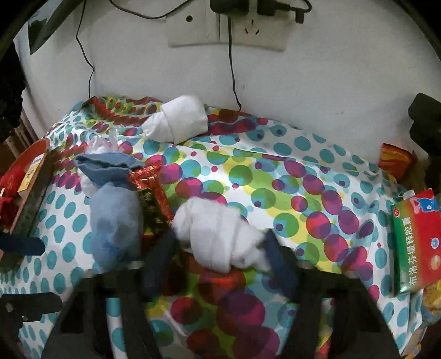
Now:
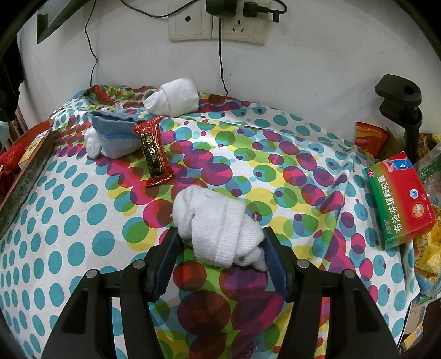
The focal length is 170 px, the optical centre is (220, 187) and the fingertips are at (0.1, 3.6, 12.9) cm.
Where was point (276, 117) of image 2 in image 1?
[298, 139]
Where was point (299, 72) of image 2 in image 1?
[325, 85]
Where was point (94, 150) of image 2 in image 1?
[90, 191]
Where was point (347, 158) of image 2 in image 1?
[374, 192]
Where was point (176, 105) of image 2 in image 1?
[180, 129]
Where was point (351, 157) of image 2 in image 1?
[377, 192]
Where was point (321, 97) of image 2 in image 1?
[347, 116]
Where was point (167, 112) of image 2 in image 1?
[171, 138]
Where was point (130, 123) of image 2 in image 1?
[124, 169]
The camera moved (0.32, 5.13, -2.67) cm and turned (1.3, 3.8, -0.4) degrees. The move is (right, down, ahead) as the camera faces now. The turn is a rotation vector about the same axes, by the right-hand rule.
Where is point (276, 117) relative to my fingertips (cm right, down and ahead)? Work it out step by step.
Match in image 1: (298, 139)
Lens distortion: too large to triangulate
Depth ≈ 24.2 cm
Right of the camera ≈ 8.9 cm
Down from the camera ≈ -11.1 cm
Offset = (right, down, depth) - fingertips = (8.9, -11.1, 24.2) - (0.1, 3.6, 12.9) = (8.8, -14.7, 11.3) cm
Between the fingers? no
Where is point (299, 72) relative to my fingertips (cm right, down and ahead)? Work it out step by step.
Match in image 1: (325, 85)
Lens distortion: too large to triangulate
Depth ≈ 19.5 cm
Right of the camera ≈ 12.2 cm
Down from the camera ≈ -17.7 cm
Offset = (right, down, depth) - fingertips = (12.2, -17.7, 19.5) - (0.1, 3.6, 12.9) = (12.1, -21.3, 6.6) cm
Between the fingers? no
